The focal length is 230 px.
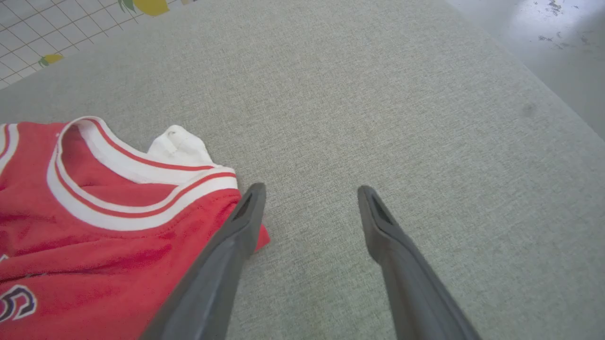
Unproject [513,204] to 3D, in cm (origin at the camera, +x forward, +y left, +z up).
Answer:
(14.2, -13.0, -2.2)

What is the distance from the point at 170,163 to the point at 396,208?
158mm

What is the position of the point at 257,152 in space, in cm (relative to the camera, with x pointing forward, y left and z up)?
(16.9, 3.3, 1.2)

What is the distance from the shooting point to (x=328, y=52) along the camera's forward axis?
21.1 cm

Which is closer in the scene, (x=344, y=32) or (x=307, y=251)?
(x=307, y=251)

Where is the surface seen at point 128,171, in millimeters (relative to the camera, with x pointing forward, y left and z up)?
(167, 128, -2)

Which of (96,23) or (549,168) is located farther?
(96,23)

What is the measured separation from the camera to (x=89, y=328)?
0.120 meters

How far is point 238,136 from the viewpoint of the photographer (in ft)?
0.579

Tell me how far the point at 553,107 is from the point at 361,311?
20.7 centimetres

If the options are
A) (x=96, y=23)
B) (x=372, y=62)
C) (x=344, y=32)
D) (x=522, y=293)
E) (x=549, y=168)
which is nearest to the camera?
(x=522, y=293)

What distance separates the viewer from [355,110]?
0.180 meters

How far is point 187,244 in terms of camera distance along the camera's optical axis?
136 millimetres

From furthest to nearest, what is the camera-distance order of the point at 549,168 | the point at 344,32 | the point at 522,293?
1. the point at 344,32
2. the point at 549,168
3. the point at 522,293

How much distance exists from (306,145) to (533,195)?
14.9cm

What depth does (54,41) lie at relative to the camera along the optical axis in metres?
0.617

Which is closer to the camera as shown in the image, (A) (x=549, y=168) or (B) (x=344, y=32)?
(A) (x=549, y=168)

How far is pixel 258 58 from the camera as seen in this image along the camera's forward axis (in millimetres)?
216

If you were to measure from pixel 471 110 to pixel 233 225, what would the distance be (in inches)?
7.39

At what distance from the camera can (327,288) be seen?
130 mm

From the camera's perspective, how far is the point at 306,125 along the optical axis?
6.94 inches

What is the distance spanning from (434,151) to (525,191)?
0.059m

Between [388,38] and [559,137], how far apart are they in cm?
15.2
